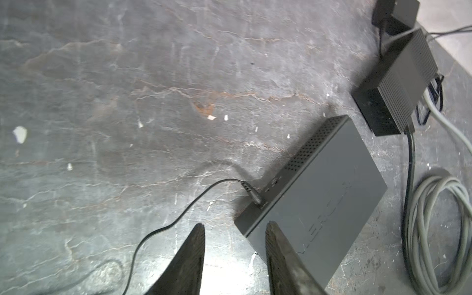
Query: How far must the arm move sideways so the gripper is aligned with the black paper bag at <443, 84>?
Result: I can't spot any black paper bag.
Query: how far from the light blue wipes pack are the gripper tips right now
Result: I don't see the light blue wipes pack anywhere in the frame.
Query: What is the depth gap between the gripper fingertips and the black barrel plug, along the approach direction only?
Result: Something like 5.1 centimetres.
